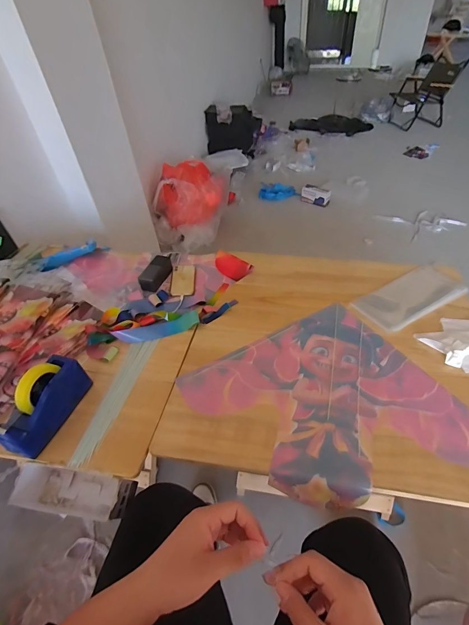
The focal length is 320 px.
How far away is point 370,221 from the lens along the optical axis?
86.85 inches

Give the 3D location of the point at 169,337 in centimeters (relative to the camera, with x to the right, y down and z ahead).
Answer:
(-17.6, 7.5, 89.6)

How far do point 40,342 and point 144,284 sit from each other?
32.1cm

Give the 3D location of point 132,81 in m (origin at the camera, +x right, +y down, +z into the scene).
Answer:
(-0.611, -1.389, 2.174)

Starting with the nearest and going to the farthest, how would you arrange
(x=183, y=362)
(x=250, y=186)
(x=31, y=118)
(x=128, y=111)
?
(x=183, y=362) → (x=31, y=118) → (x=128, y=111) → (x=250, y=186)

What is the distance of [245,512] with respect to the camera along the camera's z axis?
342 millimetres

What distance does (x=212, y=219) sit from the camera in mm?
2194

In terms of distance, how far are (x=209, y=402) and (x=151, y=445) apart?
0.155 meters

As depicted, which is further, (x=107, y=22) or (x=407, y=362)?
(x=107, y=22)

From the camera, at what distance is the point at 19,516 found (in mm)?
1127

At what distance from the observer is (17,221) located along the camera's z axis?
1258mm

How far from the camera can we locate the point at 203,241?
2125 millimetres

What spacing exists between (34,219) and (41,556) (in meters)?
1.157

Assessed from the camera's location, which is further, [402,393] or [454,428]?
[402,393]

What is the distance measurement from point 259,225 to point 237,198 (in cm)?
37.7

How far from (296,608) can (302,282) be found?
82.7 cm

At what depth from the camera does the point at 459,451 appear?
0.603 m

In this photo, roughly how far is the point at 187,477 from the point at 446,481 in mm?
806

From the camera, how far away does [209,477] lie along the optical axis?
106.8 cm

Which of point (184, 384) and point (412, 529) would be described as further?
point (412, 529)

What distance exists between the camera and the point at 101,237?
5.233ft

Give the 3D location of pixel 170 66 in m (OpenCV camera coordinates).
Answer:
(-0.417, -1.641, 2.403)

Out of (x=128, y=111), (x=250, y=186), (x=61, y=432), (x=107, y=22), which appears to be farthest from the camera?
(x=250, y=186)
